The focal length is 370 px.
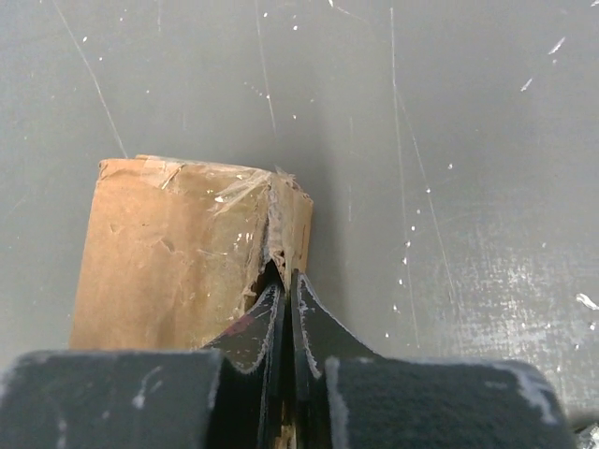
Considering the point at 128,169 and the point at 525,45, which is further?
the point at 525,45

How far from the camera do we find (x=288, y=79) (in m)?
0.209

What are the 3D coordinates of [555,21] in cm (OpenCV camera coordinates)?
(12.4, -10.0, 17.6)

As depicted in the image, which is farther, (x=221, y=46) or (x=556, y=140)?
(x=221, y=46)

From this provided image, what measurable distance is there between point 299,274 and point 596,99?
163 millimetres

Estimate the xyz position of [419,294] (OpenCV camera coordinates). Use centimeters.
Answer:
(6.1, 3.4, 18.4)

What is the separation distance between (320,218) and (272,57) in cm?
9.8

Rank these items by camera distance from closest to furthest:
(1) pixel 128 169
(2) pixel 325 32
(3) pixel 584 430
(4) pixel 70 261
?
(1) pixel 128 169
(3) pixel 584 430
(2) pixel 325 32
(4) pixel 70 261

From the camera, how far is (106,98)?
9.44 inches

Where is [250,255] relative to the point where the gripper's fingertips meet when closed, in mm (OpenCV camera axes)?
(-13, -11, -27)

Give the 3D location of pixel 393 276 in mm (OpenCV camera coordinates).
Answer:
(48, 25, 188)

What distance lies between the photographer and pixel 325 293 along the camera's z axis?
196 millimetres

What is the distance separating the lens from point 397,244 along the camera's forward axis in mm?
189

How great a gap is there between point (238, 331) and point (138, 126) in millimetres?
193

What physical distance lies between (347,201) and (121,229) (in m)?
0.112

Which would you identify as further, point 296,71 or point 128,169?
point 296,71

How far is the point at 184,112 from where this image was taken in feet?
0.736

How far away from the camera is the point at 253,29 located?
21.6 centimetres

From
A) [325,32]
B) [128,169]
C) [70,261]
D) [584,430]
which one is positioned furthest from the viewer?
[70,261]

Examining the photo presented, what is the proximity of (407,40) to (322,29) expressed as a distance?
1.88 inches

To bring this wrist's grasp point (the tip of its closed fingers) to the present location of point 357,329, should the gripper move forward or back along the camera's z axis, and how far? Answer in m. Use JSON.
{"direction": "forward", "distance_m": 0.042}

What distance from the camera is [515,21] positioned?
0.180 metres

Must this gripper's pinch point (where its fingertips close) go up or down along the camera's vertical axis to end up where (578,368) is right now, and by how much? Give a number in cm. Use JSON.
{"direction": "down", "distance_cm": 4.4}

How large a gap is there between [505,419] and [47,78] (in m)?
0.319

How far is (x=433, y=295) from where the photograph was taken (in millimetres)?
183

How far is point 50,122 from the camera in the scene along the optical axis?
25.1 cm

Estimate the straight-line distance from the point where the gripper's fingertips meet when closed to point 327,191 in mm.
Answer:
67
